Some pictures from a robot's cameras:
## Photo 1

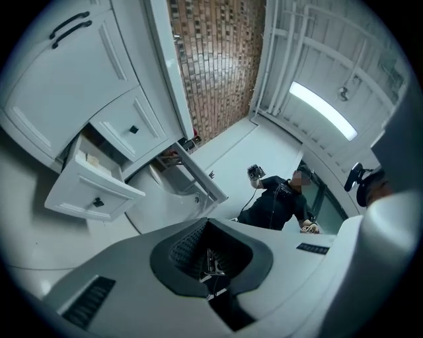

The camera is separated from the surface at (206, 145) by sixty-two inches.
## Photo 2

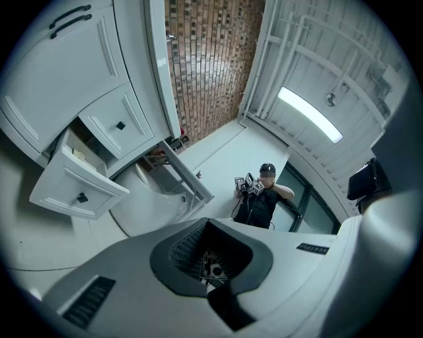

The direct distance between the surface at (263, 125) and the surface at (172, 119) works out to seventy-nine inches.
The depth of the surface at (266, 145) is sixty-six inches.
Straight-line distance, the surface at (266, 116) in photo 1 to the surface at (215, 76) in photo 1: fifty-six inches.
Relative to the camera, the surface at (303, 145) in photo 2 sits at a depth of sixty-two inches.
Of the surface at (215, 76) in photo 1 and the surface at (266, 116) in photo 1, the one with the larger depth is the surface at (266, 116) in photo 1.
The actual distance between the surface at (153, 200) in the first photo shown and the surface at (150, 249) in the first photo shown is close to thirty inches.
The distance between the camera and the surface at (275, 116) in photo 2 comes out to sixty-seven inches.
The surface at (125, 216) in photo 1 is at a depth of twenty-six inches.
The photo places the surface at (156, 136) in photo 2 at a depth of nineteen inches.
